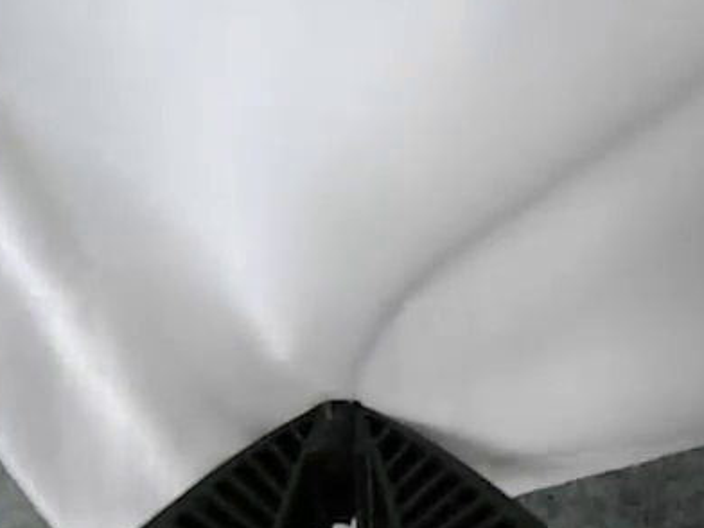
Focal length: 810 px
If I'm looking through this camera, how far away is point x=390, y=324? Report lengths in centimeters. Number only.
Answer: 12.4
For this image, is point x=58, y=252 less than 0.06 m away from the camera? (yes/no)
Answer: no
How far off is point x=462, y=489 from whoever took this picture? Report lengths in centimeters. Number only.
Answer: 10.6
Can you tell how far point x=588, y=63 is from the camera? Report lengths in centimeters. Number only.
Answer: 10.9
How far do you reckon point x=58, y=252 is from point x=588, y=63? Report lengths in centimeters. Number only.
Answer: 8.2
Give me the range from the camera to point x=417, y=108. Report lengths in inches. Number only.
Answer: 4.5
